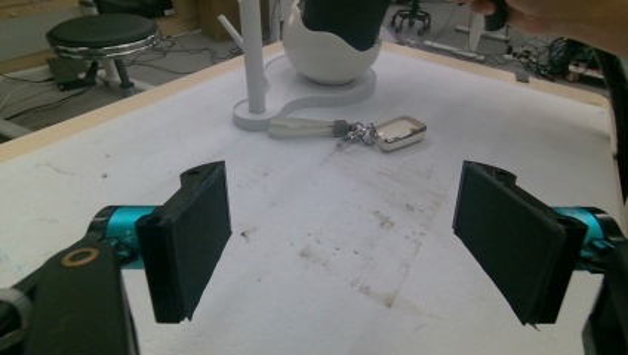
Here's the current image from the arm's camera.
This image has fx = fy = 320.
1. Say whether the pale strap at column 301, row 129 sits closer to the lens than the surface at column 267, row 327 does.
No.
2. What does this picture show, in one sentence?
A robot gripper's view of a marked white table holding a keychain-like fob on a strap and a white stand, with a cluttered room behind it.
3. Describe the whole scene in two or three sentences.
Two black gripper fingers with teal joints reach over a scuffed white tabletop with a light wooden edge. Near the far side are a pale strap with a shiny metallic fob, a white stand with an upright post, and a rounded white object with a dark part on top, with a hand at the upper right. Behind the table are a round black stool and cables on the floor.
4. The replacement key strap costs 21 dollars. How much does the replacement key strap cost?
21 dollars
5. Check: the surface at column 274, row 317 nearer than 18 inches to camera?
Yes.
6. How far is the pale strap at column 301, row 129 located from the surface at column 590, row 74, in inches? Leave out the unit.
119.2
